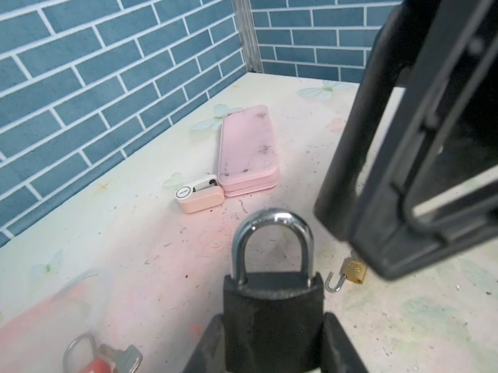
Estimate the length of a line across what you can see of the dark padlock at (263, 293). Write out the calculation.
Real size ≈ 3.2 cm
Opposite edges: (223, 293), (323, 293)
Size in pixels = 323 − 223 = 100 px
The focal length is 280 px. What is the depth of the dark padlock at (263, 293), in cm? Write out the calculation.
Depth = focal length × real size ÷ size in pixels = 280 × 3.2 ÷ 100 = 9.0 cm
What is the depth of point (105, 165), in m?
0.553
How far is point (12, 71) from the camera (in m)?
0.412
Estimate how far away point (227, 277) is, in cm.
9.3
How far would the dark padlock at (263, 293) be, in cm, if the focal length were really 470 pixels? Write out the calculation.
Depth = focal length × real size ÷ size in pixels = 470 × 3.2 ÷ 100 = 15.0 cm
